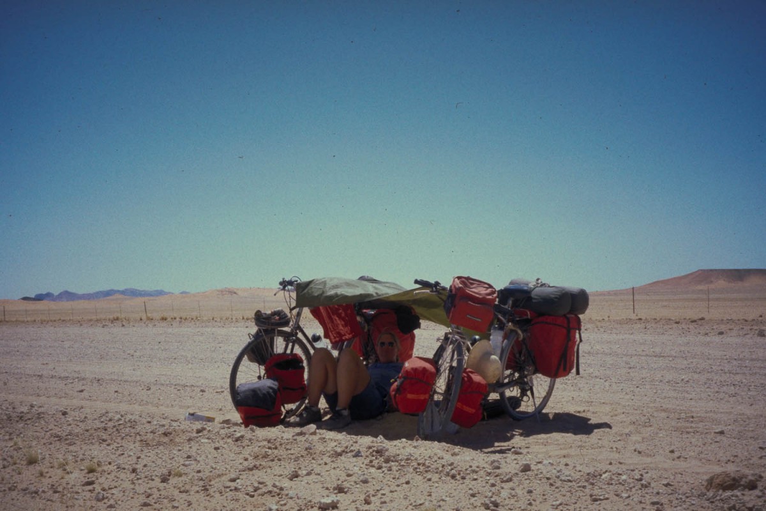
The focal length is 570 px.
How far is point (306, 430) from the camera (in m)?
6.051
